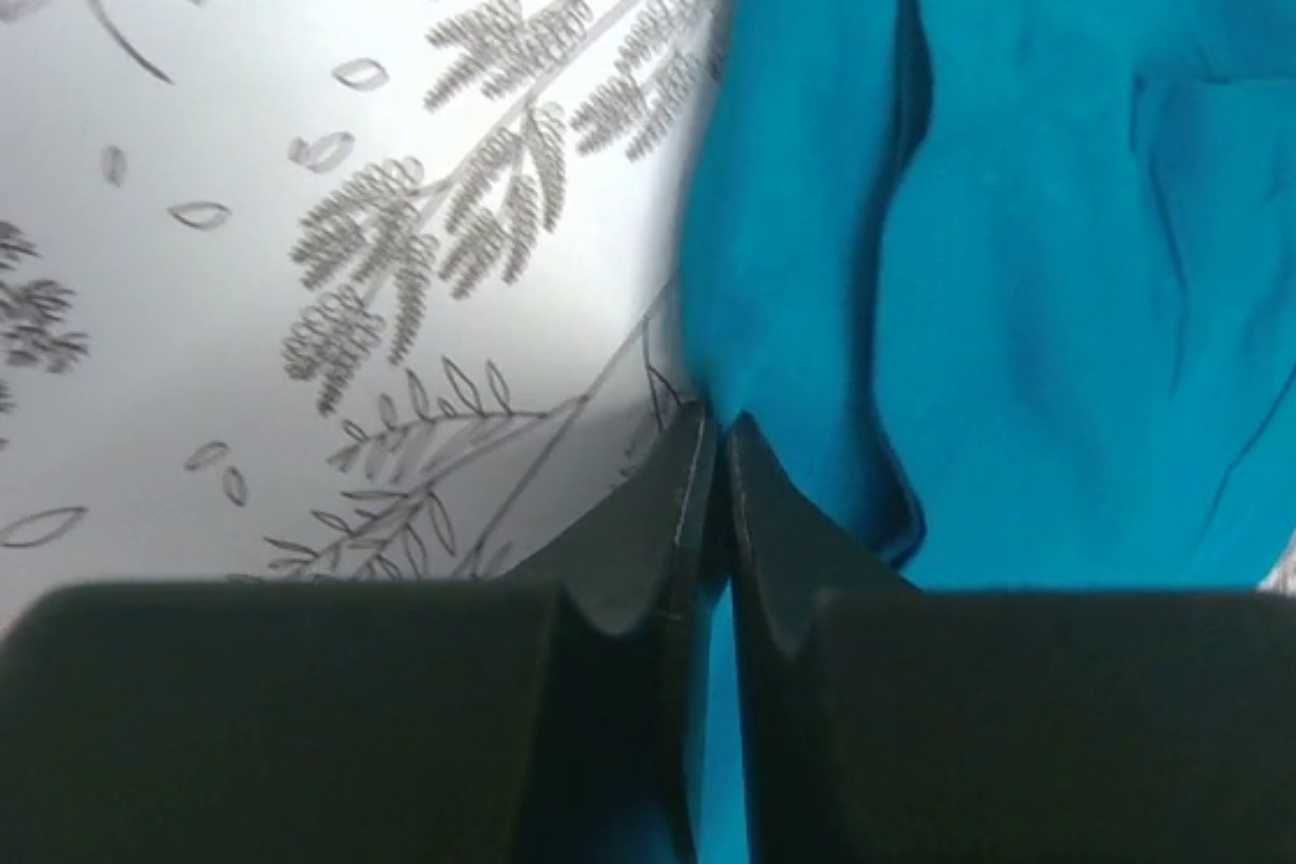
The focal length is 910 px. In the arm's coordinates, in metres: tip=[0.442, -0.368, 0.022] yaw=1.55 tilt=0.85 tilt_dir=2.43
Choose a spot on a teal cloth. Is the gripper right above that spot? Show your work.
Teal cloth: at (1069, 193)
Going straight down, the gripper lands at: (715, 426)
Gap right in the picture ≈ 0.082 m
Gap up in the picture ≈ 0.033 m
Picture right, in the arm's axes = (cos(yaw), sin(yaw)) = (cos(1.55), sin(1.55)) = (0.021, 1.000)
Picture up, in the arm's axes = (-sin(yaw), cos(yaw)) = (-1.000, 0.021)
Move = gap right · picture right + gap up · picture up = 0.082 · (0.021, 1.000) + 0.033 · (-1.000, 0.021) = (-0.031, 0.083) m
Target = tip + move = (0.442, -0.368) + (-0.031, 0.083) = (0.411, -0.285) m
Distance to move = √((-0.031)² + 0.083²) = 0.089 m
Lined up (within 0.02 m)? 0.089 ≥ 0.02, so no
